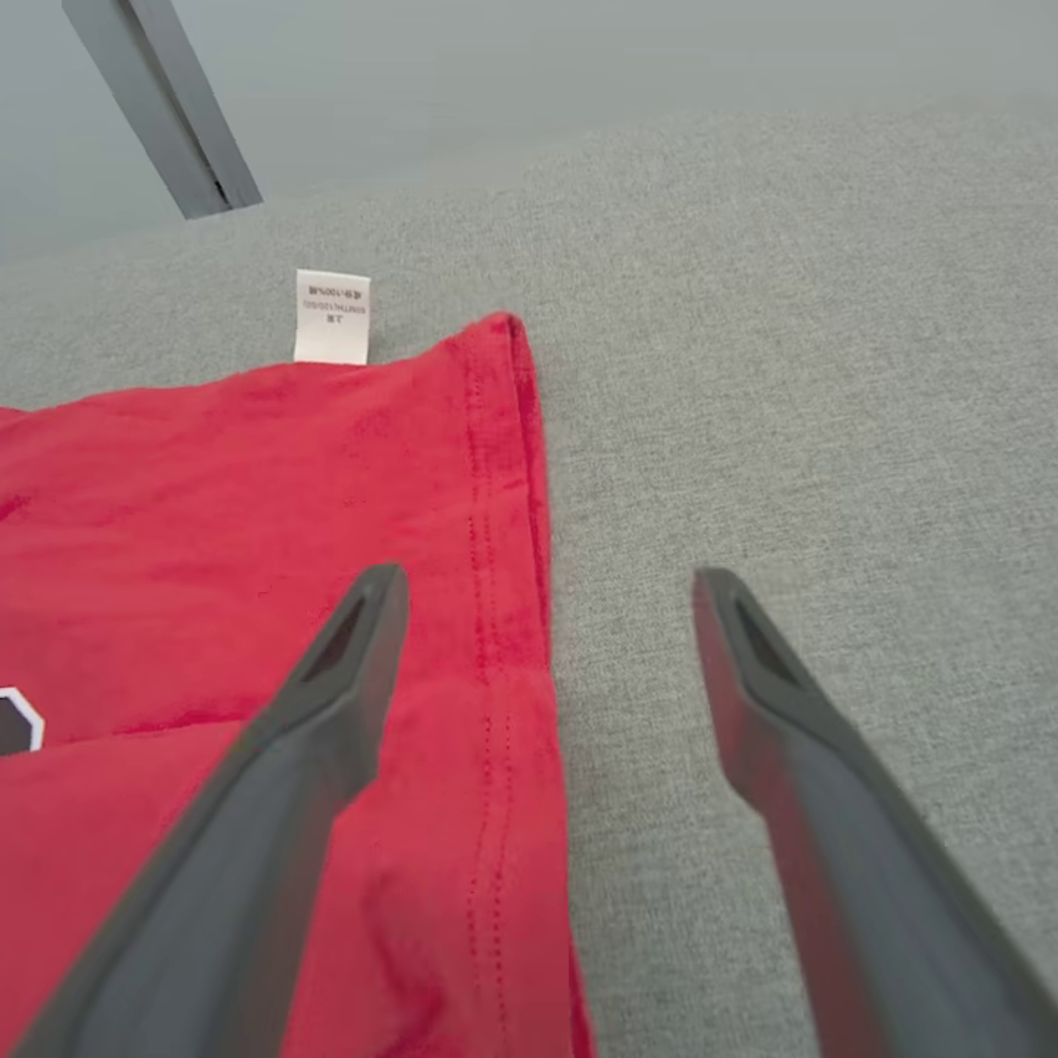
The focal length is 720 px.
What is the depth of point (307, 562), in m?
0.211
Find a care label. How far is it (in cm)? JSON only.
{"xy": [335, 296], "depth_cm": 25.1}
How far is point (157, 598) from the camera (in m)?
0.208
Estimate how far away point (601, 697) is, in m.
0.179
